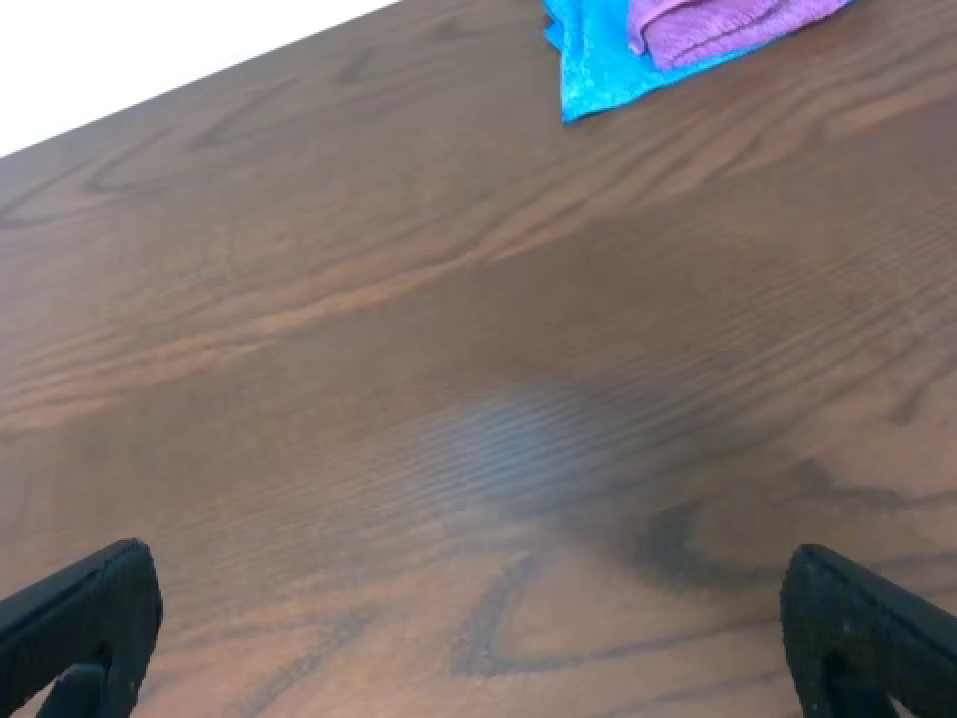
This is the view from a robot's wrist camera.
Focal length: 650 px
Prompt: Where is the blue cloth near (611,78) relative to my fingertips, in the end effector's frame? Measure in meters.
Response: Measured from the fingertips in gripper coordinates, the blue cloth near (611,78) lies 0.102 meters right, 0.061 meters up and 0.418 meters forward.

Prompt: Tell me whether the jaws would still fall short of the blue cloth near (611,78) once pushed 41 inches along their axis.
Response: nope

